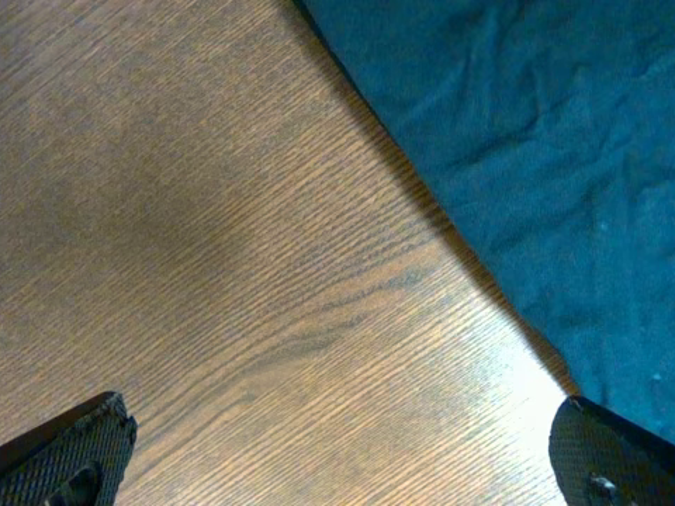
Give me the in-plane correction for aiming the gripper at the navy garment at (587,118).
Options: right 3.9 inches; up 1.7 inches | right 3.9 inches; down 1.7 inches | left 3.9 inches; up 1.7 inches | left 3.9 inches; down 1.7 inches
right 3.9 inches; up 1.7 inches
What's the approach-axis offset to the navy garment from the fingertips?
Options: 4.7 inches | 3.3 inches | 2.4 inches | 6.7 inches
4.7 inches
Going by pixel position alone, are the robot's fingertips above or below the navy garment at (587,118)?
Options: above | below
below
